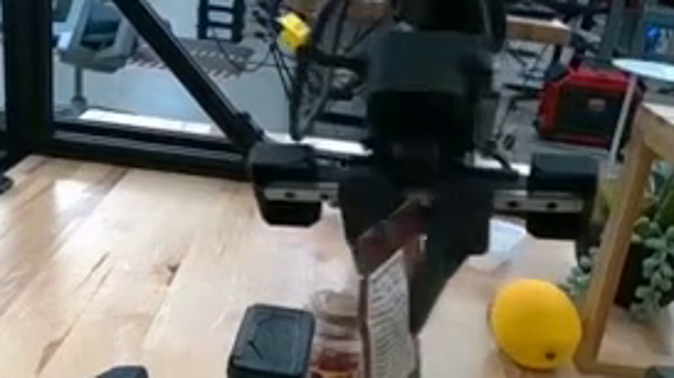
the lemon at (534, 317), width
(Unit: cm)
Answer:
5.4 cm
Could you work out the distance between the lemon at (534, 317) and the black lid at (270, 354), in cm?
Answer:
21.9 cm
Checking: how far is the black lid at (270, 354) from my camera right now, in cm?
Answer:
32.1 cm
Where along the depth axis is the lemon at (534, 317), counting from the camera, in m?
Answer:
0.482 m
